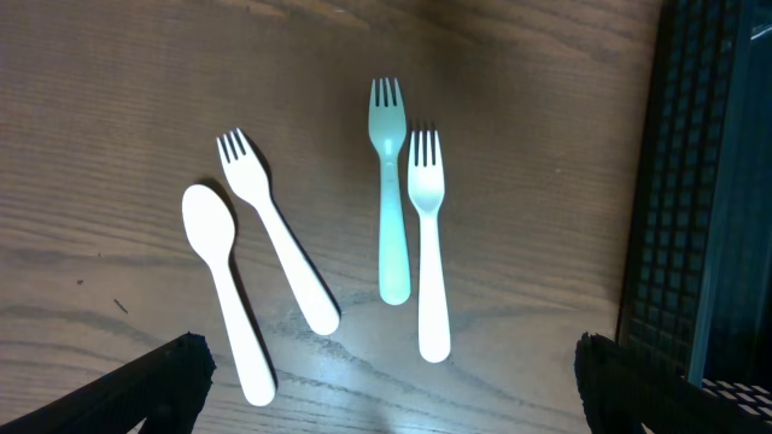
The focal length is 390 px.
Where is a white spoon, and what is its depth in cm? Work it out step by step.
Pixel: (208, 217)
Opposite edges: (198, 185), (260, 405)
Apparent size = sqrt((260 - 198)^2 + (405 - 185)^2) = 229 px
Real size: about 16.1 cm
Depth = focal length * real size / apparent size = 390 * 16.1 / 229 = 27.4 cm
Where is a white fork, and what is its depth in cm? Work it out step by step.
Pixel: (245, 172)
Opposite edges: (223, 135), (334, 330)
Apparent size = sqrt((334 - 223)^2 + (330 - 135)^2) = 224 px
Real size: about 15.9 cm
Depth = focal length * real size / apparent size = 390 * 15.9 / 224 = 27.7 cm
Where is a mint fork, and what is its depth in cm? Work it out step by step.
Pixel: (387, 128)
Opposite edges: (386, 78), (391, 304)
Apparent size = sqrt((391 - 386)^2 + (304 - 78)^2) = 226 px
Real size: about 16.0 cm
Depth = focal length * real size / apparent size = 390 * 16.0 / 226 = 27.6 cm
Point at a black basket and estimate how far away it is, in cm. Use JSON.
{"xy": [695, 312], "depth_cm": 20.7}
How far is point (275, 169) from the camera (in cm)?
27.9
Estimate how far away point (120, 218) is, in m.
0.278
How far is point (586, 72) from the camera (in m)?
0.282
